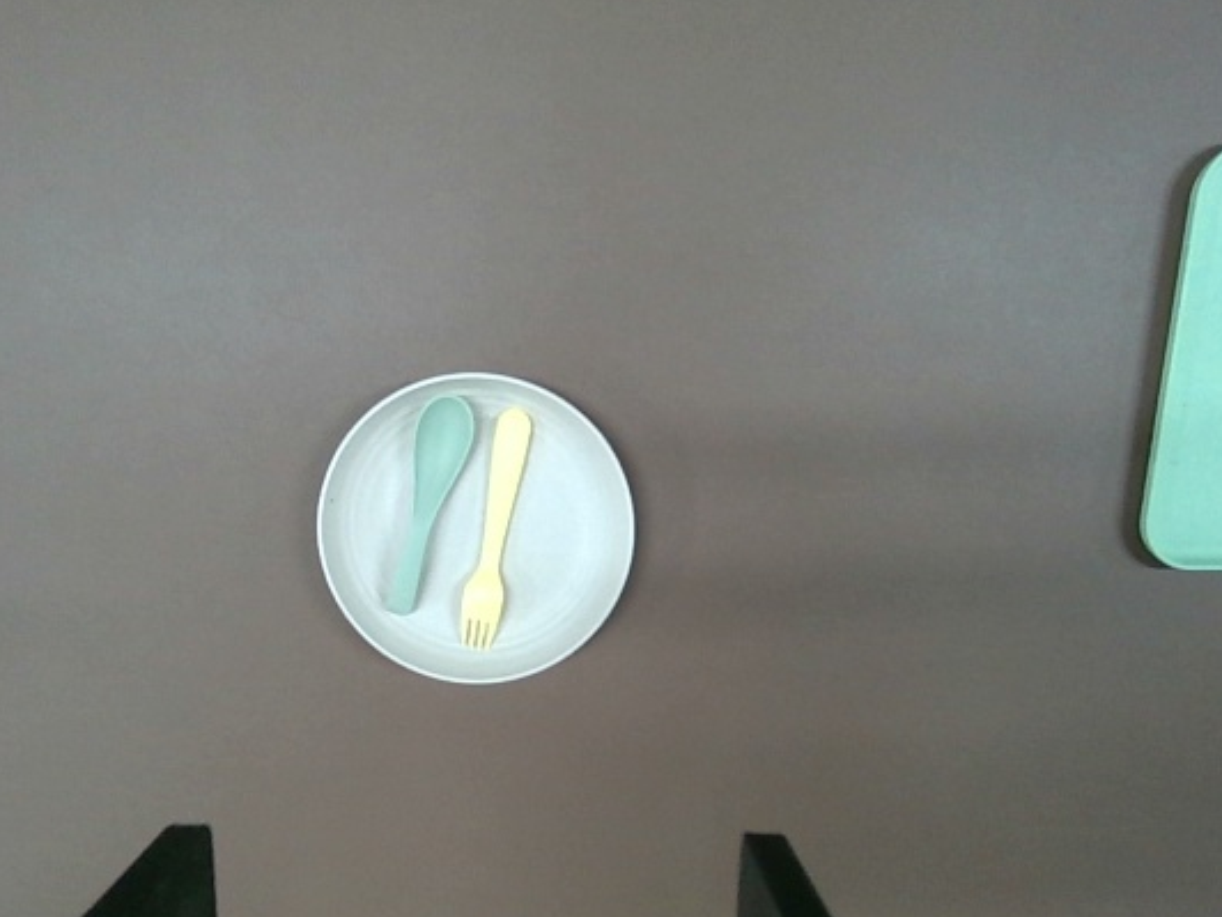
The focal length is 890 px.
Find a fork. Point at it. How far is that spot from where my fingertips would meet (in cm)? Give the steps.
Where the fingertips would meet: pixel (479, 882), depth ≈ 16.4 cm
Fork: pixel (511, 437), depth ≈ 56.0 cm
Ahead = object depth - fingertip depth = 56.0 - 16.4 = 39.6 cm
Right of the fingertips ≈ -0.5 cm
Down from the fingertips ≈ -13.0 cm
Total distance = sqrt(ahead^2 + right^2 + down^2) = sqrt(39.6^2 + (-0.5)^2 + (-13.0)^2) = 41.7 cm
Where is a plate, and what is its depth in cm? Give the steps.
Pixel: (570, 536)
Edge pixels: (318, 528), (632, 528)
Apparent size = 632 - 318 = 314 px
Physical size ≈ 20.0 cm
Depth = focal length * physical size / apparent size = 890 * 20.0 / 314 = 56.7 cm
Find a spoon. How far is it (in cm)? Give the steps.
Pixel: (444, 430)
Edge pixels: (417, 595), (451, 398)
Apparent size = sqrt((451 - 417)^2 + (595 - 398)^2) = 200 px
Physical size ≈ 13.2 cm
Depth = focal length * physical size / apparent size = 890 * 13.2 / 200 = 58.7 cm
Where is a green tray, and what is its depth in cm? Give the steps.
Pixel: (1204, 479)
Edge pixels: (1202, 173), (1202, 568)
Apparent size = 568 - 173 = 395 px
Physical size ≈ 24.8 cm
Depth = focal length * physical size / apparent size = 890 * 24.8 / 395 = 55.9 cm
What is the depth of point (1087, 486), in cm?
57.9
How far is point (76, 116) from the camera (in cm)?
52.9
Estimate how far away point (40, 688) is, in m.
0.603
